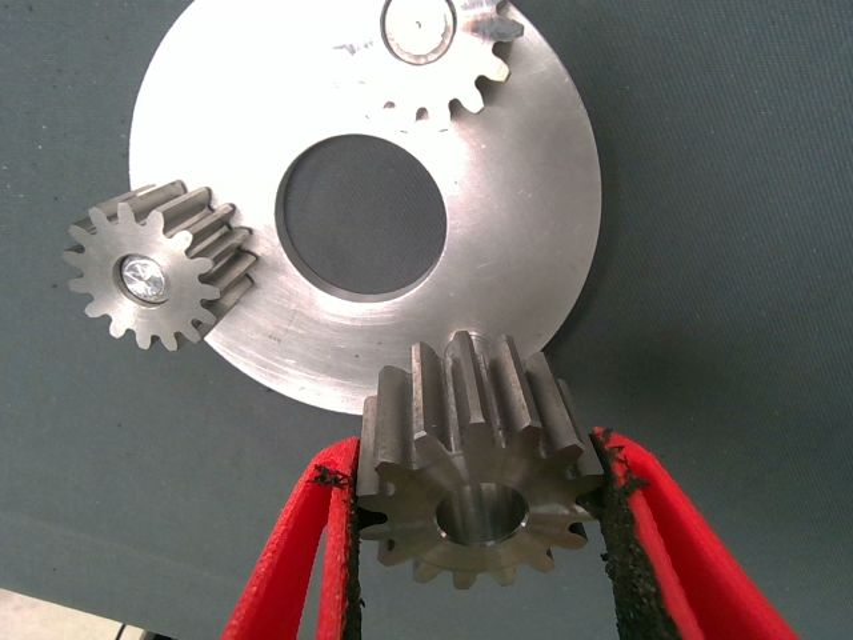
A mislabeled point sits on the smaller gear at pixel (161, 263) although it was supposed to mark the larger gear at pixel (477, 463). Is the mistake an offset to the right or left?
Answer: left
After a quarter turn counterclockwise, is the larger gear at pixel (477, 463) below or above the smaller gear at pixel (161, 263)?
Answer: above
